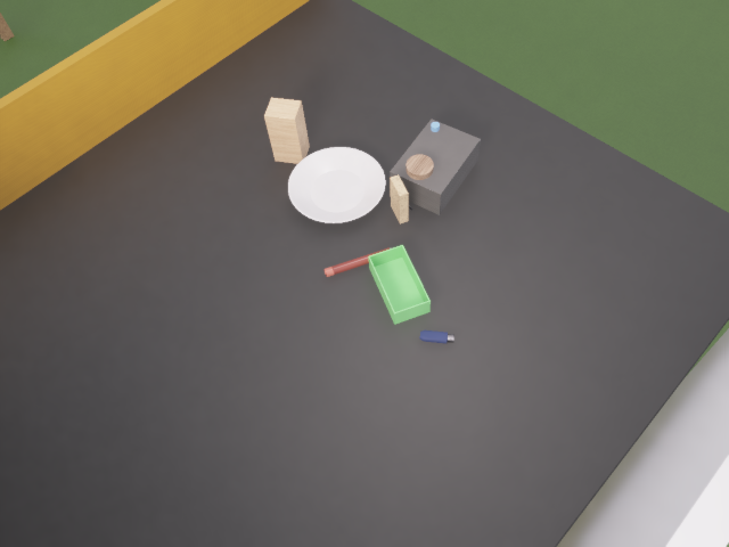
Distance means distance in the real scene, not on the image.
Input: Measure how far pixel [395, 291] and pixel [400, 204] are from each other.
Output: ~13.7 cm
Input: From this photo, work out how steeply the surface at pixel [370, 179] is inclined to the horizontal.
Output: ~30°
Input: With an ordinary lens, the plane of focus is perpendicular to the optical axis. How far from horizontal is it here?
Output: ~32°
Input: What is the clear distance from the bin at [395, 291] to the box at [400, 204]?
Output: ~6.3 cm
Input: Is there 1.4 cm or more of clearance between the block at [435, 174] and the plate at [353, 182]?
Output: No
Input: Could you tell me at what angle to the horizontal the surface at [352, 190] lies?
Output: ~0°
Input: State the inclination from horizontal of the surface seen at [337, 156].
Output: ~32°
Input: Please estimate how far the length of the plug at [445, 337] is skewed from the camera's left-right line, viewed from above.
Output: ~8°
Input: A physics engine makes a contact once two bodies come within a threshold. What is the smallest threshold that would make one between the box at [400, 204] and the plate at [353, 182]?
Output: ~1.4 cm
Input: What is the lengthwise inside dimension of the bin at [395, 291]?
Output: ~10.3 cm
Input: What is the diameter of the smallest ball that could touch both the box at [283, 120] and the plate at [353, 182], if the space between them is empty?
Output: ~0.7 cm
